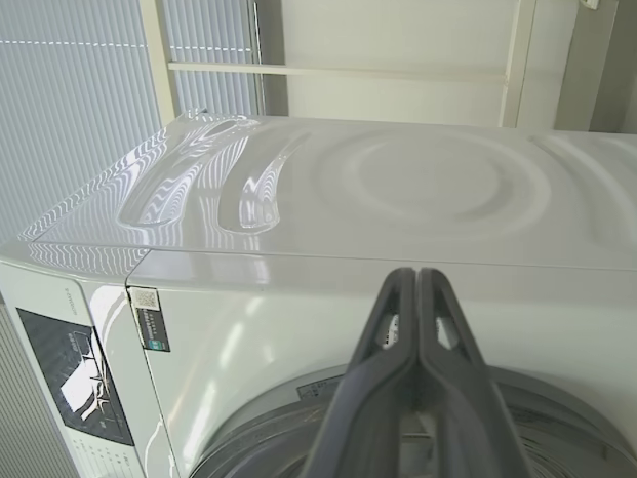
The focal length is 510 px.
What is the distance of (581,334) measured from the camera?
13.71 inches

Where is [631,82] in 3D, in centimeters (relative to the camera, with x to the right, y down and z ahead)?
(55.8, -27.9, 80.3)

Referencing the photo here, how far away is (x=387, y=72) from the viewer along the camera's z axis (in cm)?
100.4

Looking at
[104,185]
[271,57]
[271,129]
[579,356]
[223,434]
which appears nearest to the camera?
[579,356]

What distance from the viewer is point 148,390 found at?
0.444 m

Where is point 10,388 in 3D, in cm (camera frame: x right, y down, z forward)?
(-89.2, 43.4, 165.5)

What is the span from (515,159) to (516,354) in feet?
0.844

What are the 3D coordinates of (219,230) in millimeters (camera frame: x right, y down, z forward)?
(-83, -9, 452)

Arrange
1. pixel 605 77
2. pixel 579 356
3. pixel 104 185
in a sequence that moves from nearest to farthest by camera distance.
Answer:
pixel 579 356
pixel 104 185
pixel 605 77

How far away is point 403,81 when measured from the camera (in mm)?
1025

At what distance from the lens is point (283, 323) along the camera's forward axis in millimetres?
401

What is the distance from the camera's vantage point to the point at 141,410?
0.457 metres

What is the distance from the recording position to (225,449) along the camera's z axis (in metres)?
0.418

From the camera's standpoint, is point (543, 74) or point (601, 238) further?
point (543, 74)

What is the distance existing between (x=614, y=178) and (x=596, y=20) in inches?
20.49

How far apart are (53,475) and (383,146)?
1.794 metres

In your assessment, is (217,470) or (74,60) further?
(74,60)

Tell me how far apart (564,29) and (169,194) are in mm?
836

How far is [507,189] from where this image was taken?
483 mm

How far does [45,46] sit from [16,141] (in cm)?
24.2

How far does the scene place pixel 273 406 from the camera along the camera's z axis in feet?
1.385

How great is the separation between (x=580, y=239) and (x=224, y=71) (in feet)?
2.823

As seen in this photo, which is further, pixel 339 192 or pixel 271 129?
pixel 271 129
